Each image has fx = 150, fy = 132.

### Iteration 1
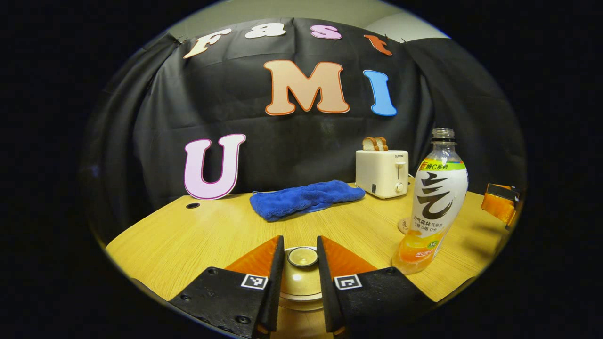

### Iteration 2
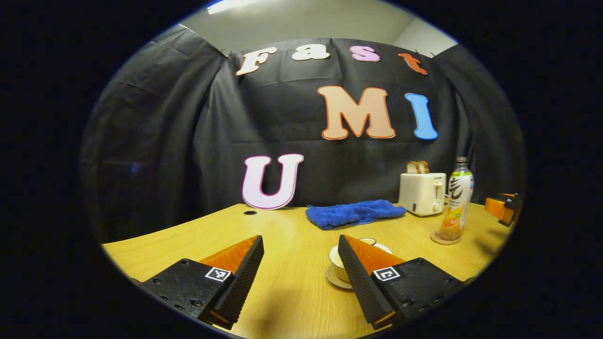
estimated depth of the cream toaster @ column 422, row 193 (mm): 368
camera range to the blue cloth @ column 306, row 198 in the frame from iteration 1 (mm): 400
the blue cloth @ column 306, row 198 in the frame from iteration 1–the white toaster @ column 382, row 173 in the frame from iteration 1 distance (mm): 235
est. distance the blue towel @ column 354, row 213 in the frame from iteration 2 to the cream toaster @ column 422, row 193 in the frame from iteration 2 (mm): 245
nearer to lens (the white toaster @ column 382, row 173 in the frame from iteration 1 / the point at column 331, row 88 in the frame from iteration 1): white toaster @ column 382, row 173 in the frame from iteration 1
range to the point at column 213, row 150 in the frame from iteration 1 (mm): 558
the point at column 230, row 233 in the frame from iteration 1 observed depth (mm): 267
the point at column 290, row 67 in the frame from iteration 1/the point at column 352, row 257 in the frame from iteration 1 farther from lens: point at column 290, row 67 in the frame from iteration 1
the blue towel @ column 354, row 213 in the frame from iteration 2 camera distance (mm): 420
